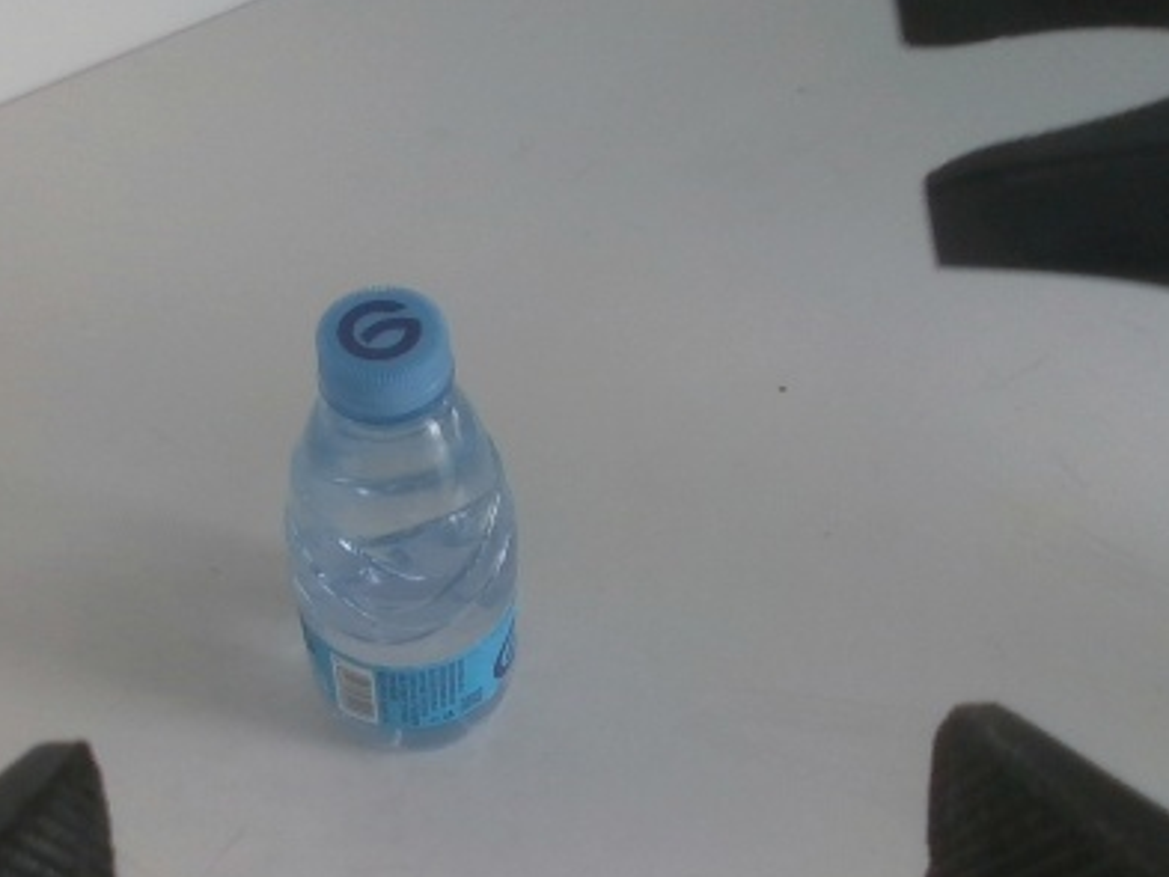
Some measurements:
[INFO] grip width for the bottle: 6.2 centimeters
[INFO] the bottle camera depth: 33.8 centimeters
